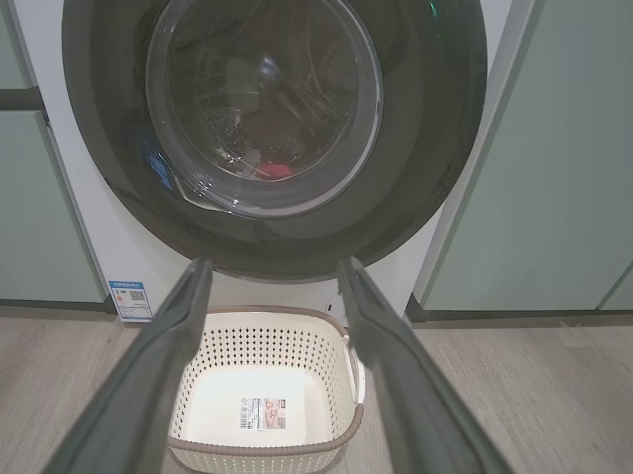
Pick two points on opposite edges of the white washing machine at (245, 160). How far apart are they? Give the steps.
Real size ≈ 54.6 cm
Edge pixels: (60, 160), (465, 160)
Apparent size = 465 - 60 = 405 px
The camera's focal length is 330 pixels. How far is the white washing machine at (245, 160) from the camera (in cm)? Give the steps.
Distance = focal length × real size / apparent size = 330 × 54.6 / 405 = 44.5 cm
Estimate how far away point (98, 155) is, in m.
0.436
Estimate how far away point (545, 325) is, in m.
0.761
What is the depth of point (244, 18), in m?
0.389
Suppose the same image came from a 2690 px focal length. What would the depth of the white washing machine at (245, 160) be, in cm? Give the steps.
Distance = focal length × real size / apparent size = 2690 × 54.6 / 405 = 362.7 cm
